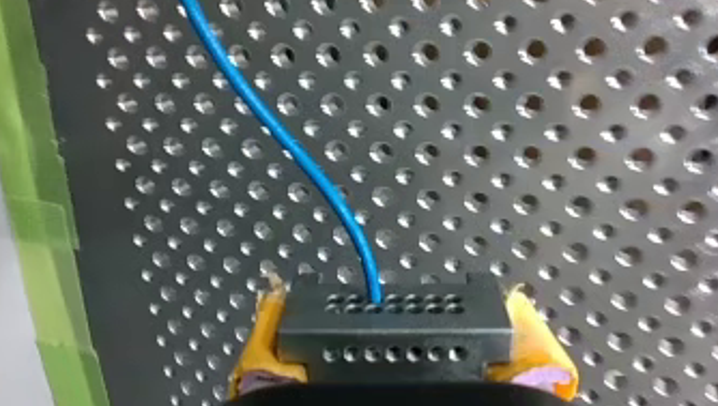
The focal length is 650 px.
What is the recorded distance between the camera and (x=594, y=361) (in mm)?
277

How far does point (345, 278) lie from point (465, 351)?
0.193m

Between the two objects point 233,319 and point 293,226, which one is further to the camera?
point 233,319

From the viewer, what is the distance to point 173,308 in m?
0.342

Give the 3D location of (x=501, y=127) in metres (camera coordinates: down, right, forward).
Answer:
(-0.030, 0.056, 0.254)

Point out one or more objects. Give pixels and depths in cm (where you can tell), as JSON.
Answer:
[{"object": "black connector", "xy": [394, 323], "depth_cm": 11.2}, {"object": "thin blue cable", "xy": [280, 134]}]

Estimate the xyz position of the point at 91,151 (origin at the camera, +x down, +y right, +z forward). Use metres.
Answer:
(-0.025, -0.129, 0.320)

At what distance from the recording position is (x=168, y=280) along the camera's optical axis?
33.6cm

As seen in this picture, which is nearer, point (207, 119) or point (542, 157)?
point (542, 157)

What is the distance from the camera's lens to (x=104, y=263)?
34.5cm

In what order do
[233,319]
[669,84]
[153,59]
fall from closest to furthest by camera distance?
1. [669,84]
2. [153,59]
3. [233,319]

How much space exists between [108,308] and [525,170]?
238 mm

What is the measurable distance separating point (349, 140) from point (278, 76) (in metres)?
0.040

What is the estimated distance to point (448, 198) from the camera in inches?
10.58

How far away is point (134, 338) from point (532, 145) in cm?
24.1

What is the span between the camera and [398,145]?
267 millimetres

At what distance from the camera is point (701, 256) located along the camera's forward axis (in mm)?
244

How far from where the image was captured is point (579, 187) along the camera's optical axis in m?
0.249
